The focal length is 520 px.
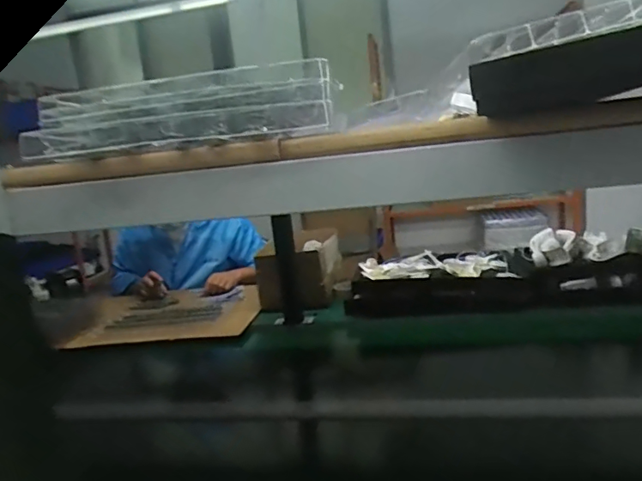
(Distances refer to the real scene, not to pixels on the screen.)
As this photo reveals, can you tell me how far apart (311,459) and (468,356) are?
1.642 ft

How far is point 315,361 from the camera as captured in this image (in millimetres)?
1415

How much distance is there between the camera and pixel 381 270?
143.0cm

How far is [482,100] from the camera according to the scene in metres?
0.333

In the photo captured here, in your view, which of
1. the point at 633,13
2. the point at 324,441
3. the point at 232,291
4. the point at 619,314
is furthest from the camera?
the point at 232,291

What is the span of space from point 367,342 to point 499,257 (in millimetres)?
442

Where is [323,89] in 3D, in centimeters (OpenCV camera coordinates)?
(0.2, -10.8, 37.8)

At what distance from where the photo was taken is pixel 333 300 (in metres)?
1.488

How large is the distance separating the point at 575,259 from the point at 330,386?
0.709 meters

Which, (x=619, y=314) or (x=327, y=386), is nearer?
(x=619, y=314)

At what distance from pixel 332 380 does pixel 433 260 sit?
16.79 inches

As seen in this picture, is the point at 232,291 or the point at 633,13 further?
the point at 232,291

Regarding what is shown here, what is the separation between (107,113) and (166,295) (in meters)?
1.285

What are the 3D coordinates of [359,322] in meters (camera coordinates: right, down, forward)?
(0.099, 0.213, 1.361)

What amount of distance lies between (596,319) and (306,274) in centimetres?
70.3

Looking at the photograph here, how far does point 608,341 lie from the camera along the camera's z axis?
121.2 centimetres

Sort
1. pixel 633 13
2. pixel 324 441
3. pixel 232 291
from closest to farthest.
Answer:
1. pixel 633 13
2. pixel 324 441
3. pixel 232 291

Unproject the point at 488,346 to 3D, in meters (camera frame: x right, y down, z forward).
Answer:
(0.414, 0.261, 1.294)

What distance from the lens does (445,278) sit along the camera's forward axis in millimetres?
1317

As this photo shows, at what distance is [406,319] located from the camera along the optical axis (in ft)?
4.430

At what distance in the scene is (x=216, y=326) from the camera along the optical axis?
1333 mm

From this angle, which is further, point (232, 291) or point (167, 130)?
point (232, 291)

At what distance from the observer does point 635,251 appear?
122.0cm
